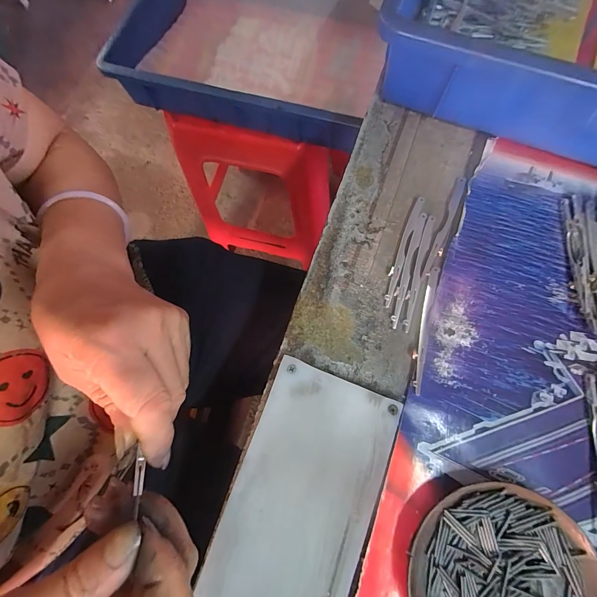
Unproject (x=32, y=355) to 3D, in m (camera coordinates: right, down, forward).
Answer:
(-0.173, 0.037, 0.206)

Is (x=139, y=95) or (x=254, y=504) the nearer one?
(x=254, y=504)

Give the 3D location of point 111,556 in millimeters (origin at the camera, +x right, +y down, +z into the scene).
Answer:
(-79, 109, 133)

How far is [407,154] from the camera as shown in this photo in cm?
28.9

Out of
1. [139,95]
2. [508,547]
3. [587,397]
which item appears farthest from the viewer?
[139,95]

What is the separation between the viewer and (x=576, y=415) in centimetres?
22.9

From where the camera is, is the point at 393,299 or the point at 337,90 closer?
the point at 393,299

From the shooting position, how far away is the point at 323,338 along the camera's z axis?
249mm

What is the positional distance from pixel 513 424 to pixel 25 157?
42.5 centimetres

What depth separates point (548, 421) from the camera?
22.8 centimetres

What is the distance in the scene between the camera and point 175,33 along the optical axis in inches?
22.41

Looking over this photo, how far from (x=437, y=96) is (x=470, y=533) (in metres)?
0.33

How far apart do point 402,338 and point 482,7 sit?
0.33m

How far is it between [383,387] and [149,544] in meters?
0.17

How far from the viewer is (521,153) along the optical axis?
0.28 meters

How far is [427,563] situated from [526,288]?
0.21m

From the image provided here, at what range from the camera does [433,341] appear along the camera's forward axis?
0.24 metres

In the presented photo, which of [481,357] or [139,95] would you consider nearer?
[481,357]

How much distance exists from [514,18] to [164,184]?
40.71 inches

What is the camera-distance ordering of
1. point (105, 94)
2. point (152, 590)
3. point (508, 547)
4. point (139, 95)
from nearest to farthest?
point (152, 590)
point (508, 547)
point (139, 95)
point (105, 94)

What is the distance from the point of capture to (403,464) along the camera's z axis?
223 mm

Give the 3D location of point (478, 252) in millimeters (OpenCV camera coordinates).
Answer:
(150, -38, 263)

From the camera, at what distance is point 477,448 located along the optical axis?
0.735ft
